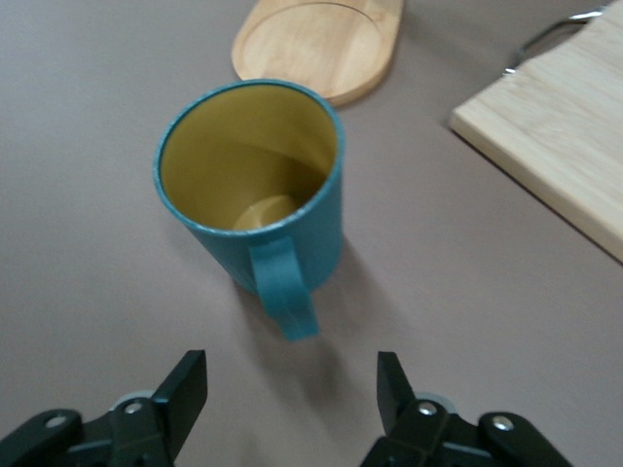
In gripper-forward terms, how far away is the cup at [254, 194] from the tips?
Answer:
Approximately 3.6 inches.
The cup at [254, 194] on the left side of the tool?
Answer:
yes
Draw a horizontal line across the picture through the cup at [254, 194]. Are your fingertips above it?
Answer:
No.
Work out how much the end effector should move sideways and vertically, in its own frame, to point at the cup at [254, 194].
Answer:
1.2 inches to the left and 3.3 inches up.
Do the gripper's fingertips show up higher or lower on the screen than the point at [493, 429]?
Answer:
Higher.
